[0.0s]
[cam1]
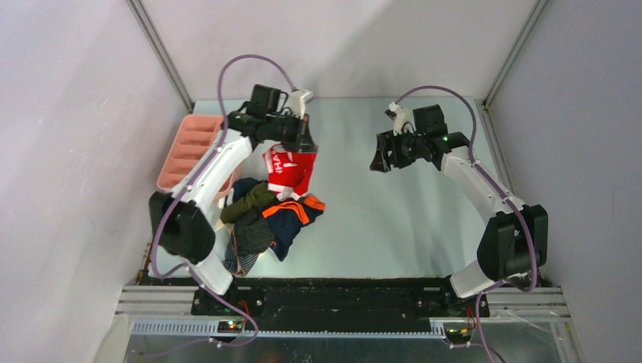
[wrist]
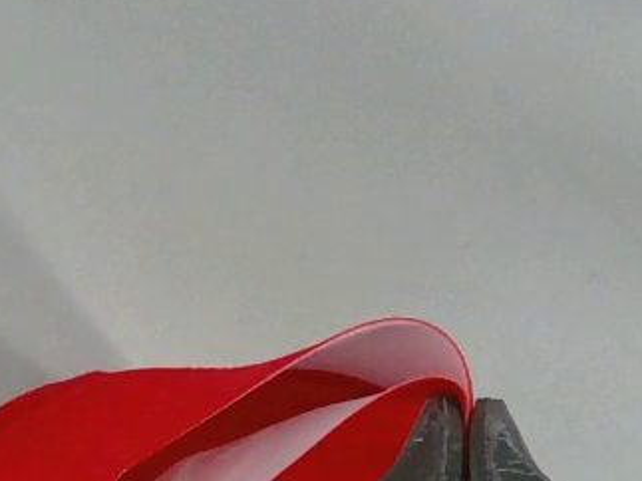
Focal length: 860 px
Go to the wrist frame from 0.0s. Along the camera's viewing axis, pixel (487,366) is 38.6 centimeters out.
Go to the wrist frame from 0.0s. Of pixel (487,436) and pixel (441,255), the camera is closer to pixel (487,436).
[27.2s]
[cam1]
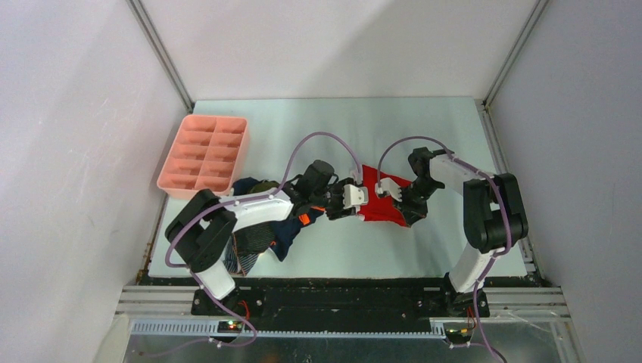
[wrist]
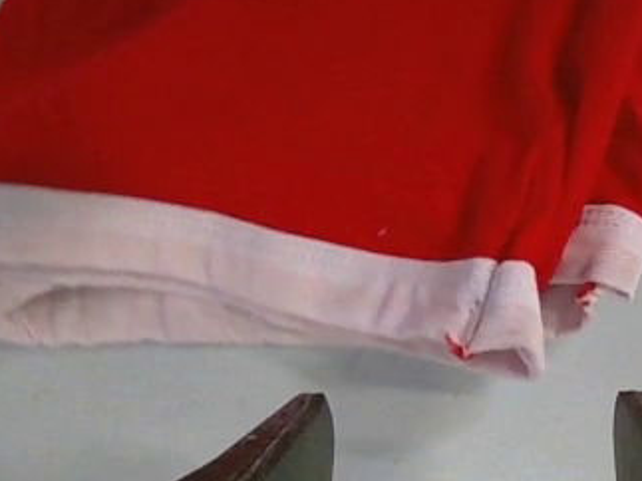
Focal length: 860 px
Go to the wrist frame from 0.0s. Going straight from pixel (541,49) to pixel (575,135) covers 4.4 centimeters.
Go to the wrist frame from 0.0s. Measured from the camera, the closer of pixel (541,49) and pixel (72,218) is pixel (72,218).
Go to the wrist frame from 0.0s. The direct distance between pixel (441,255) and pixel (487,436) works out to 27.2 centimeters.
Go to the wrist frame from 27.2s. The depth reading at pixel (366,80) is 21.2 centimeters.
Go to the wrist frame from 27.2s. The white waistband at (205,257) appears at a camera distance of 22.0 centimeters.
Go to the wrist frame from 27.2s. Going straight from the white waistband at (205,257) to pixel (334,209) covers 3.4 centimeters.
